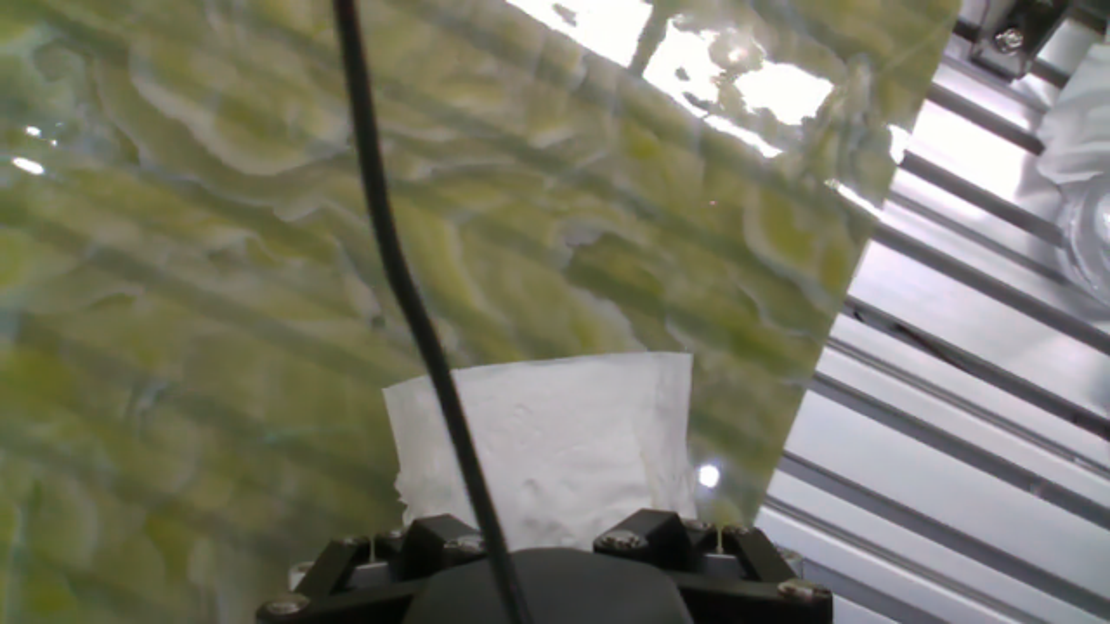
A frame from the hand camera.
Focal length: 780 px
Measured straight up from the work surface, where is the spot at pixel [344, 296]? 0.0in
